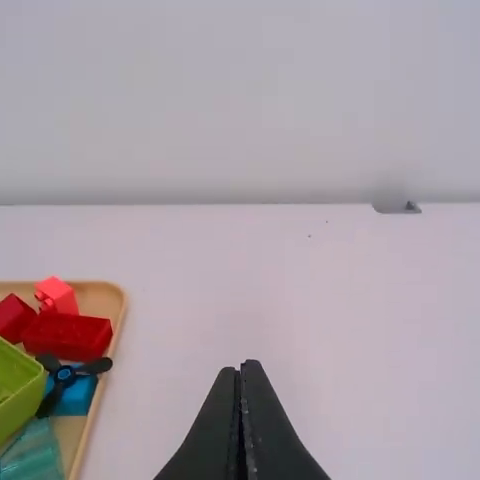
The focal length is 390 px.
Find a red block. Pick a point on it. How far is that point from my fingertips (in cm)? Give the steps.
Where the fingertips would meet: pixel (240, 385), depth ≈ 9.5 cm
Red block: pixel (73, 337), depth ≈ 31.7 cm
Ahead = object depth - fingertip depth = 31.7 - 9.5 = 22.2 cm
Right of the fingertips ≈ -13.5 cm
Down from the fingertips ≈ 4.2 cm
Straight-line distance = √(ahead² + right² + down²) = √(22.2² + (-13.5)² + 4.2²) = 26.3 cm
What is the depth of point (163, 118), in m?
0.53
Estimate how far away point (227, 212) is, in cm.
54.5
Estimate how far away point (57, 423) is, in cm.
27.7
